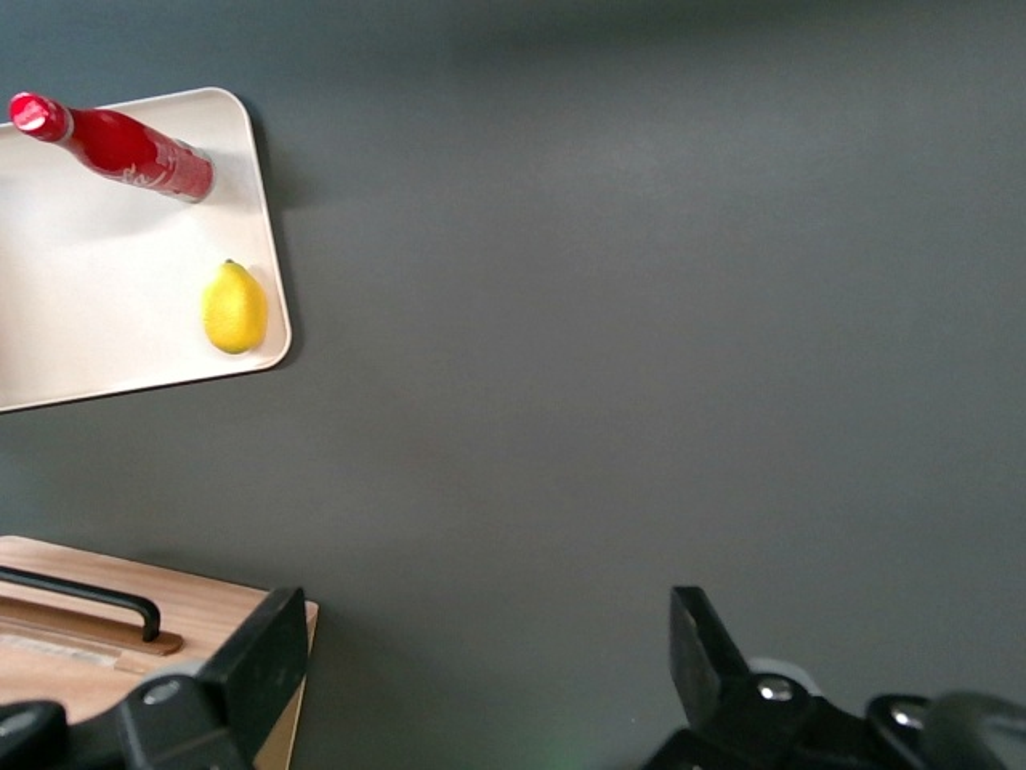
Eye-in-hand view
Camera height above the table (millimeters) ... 601
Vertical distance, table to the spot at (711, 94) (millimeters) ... 0
